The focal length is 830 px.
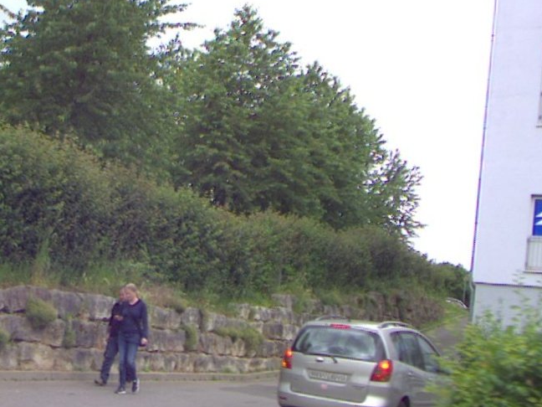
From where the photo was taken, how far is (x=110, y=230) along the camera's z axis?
1735 cm

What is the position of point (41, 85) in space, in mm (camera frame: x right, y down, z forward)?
(-6552, -3297, 23212)

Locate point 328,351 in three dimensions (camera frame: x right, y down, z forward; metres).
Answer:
(0.80, 2.09, 12.49)

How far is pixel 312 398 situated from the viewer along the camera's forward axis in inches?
453

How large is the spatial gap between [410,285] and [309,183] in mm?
9320

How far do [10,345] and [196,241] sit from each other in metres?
9.21

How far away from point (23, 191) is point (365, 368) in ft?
20.5

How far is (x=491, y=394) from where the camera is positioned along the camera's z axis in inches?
295

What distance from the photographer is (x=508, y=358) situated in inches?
304

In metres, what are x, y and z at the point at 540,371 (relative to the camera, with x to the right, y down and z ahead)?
(2.17, 1.36, 7.45)

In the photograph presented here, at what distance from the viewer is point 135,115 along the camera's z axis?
2622cm

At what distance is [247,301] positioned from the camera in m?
24.2

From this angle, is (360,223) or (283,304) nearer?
(283,304)

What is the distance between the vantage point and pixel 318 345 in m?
12.6

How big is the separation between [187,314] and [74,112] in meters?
8.34

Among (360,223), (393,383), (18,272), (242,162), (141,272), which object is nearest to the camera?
(393,383)

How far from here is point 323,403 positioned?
11436mm

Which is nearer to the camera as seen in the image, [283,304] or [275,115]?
[283,304]

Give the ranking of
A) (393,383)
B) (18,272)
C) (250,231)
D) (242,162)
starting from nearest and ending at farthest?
(393,383)
(18,272)
(250,231)
(242,162)

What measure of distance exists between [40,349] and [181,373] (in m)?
5.25

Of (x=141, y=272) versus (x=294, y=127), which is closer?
(x=141, y=272)

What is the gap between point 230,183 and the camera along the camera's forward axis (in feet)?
117

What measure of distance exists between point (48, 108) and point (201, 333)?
8.61 metres
